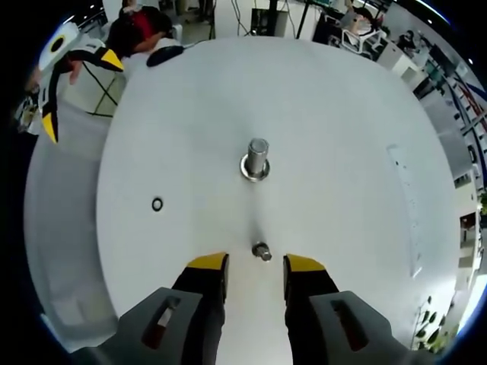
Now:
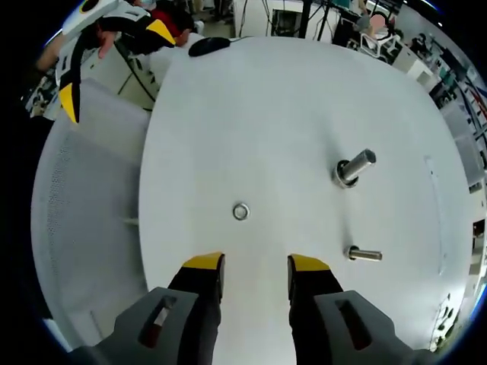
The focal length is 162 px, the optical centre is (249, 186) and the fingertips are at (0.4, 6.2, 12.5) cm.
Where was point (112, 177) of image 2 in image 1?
[82, 181]
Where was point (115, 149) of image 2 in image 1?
[85, 156]
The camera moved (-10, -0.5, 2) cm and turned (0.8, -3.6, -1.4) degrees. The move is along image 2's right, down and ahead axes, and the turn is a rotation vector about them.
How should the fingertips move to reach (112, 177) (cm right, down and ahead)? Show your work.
In image 1: (82, 181)
Lens distortion: too large to triangulate
Depth by eye ≈ 17.8 cm
Right of the camera ≈ -20.5 cm
Down from the camera ≈ -1.3 cm
From the fingertips = (right, down, depth) − fingertips = (-20.5, -1.3, 17.8) − (0.4, 6.2, 12.5) = (-20.9, -7.5, 5.3) cm
If I closed now, would that point be between the fingertips? no
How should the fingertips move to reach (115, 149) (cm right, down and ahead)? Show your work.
In image 1: (85, 156)
Lens distortion: too large to triangulate
Depth by eye ≈ 18.2 cm
Right of the camera ≈ -20.9 cm
Down from the camera ≈ -5.7 cm
From the fingertips = (right, down, depth) − fingertips = (-20.9, -5.7, 18.2) − (0.4, 6.2, 12.5) = (-21.3, -11.9, 5.7) cm
If I closed now, would that point be between the fingertips? no
